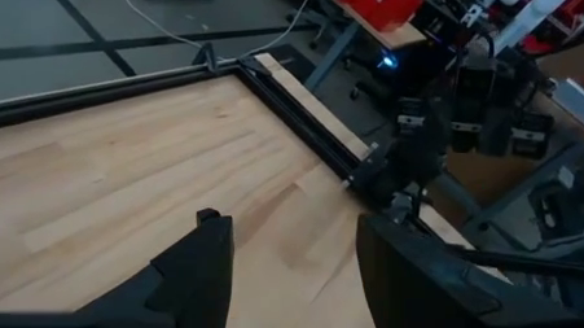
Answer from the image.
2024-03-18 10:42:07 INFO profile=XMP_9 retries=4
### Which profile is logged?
The logged profile is XMP_9.

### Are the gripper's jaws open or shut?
The gripper's jaws are open.

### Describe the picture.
A robot's dark gripper jaws are over a light wooden tabletop edged with black rails, with a dark robotic mechanism at the right and a cluttered workspace beyond.

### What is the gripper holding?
Nothing

### Could you figure out which of the spot at (530, 73) and the spot at (174, 97) is farther away?
the spot at (174, 97)

